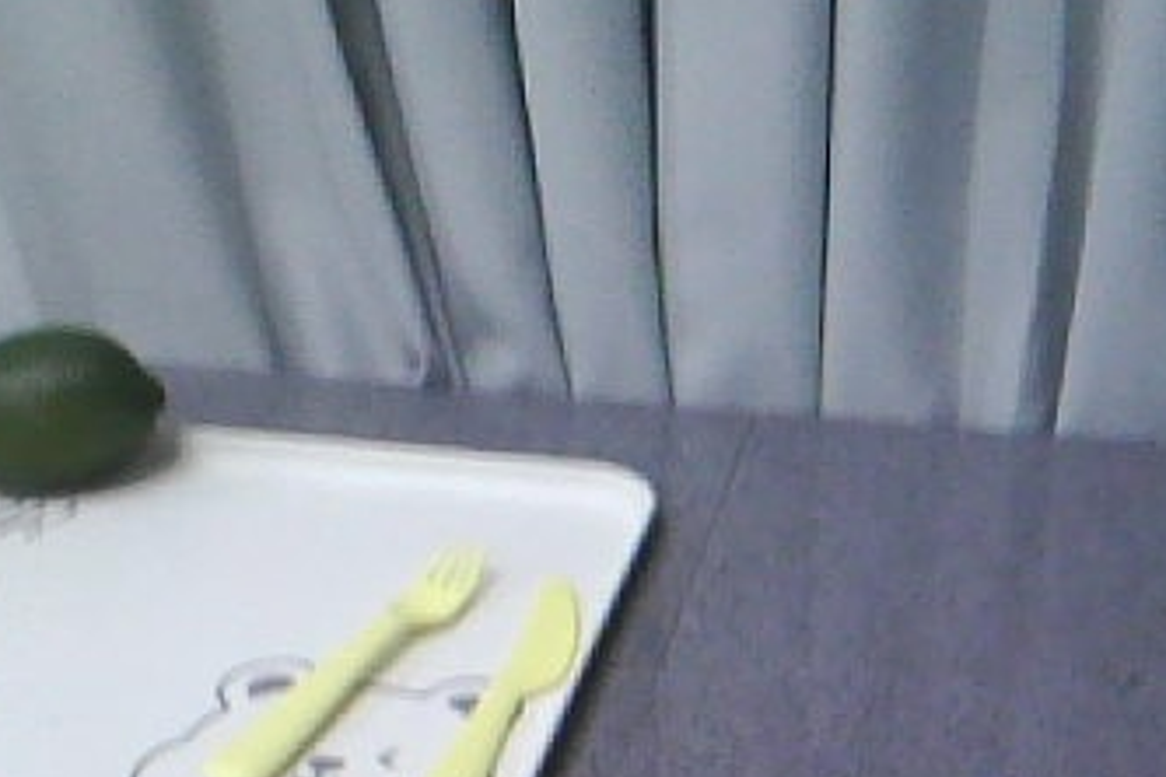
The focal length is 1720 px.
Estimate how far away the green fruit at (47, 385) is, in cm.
68.2
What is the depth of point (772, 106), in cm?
72.7
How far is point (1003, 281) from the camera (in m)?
0.756
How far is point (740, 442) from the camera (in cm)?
77.6
